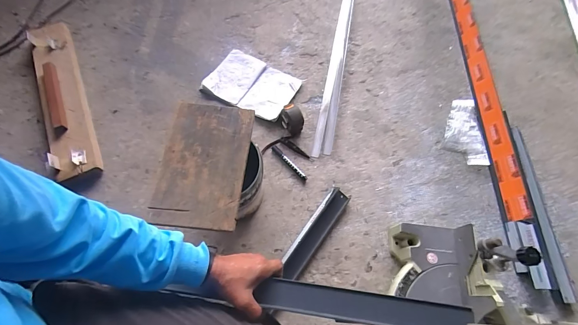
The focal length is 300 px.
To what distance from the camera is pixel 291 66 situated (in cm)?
105.2

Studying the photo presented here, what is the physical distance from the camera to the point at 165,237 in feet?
1.606

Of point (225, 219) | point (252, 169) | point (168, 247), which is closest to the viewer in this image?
point (168, 247)

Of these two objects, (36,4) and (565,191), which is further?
(36,4)

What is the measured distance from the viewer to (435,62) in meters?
1.078

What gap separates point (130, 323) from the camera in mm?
431

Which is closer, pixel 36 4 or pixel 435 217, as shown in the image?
pixel 435 217

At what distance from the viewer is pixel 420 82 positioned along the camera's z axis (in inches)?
40.97

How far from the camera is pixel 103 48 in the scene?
1.079 m

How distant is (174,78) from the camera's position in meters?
1.031

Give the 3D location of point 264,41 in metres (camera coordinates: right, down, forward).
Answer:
(-0.092, -0.447, 1.101)

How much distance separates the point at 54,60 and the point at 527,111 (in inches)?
62.57

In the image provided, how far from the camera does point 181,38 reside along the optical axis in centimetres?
111.5

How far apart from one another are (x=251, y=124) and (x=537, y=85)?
1.058 metres

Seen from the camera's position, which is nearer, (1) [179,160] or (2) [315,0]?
(1) [179,160]

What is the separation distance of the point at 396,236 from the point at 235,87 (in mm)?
683

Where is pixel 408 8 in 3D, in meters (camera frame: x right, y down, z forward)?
(0.474, -0.607, 1.178)

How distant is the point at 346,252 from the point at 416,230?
18.9cm

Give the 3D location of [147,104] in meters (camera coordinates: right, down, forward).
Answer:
(-0.468, -0.191, 0.986)

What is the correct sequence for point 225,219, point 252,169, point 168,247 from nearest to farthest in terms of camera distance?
point 168,247, point 225,219, point 252,169

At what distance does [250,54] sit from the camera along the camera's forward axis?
1.060 metres

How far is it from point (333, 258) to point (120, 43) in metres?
1.040

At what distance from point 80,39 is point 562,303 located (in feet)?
5.615
